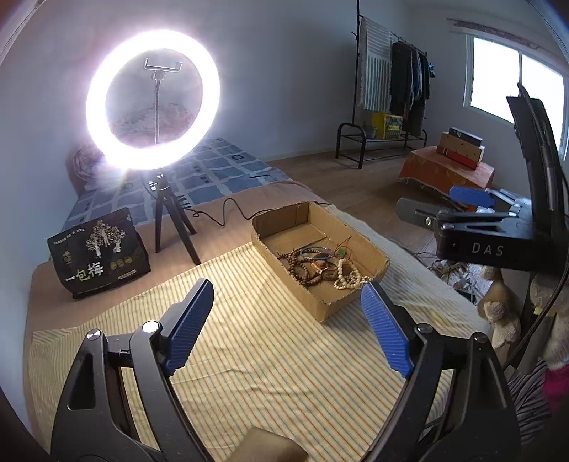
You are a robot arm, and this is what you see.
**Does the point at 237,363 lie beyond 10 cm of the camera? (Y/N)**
Y

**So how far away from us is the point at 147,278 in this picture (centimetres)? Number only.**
39.9

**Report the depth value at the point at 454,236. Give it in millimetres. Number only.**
91

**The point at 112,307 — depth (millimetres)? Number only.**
314

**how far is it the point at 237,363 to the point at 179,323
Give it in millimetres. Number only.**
258

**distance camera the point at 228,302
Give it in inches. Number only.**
14.4

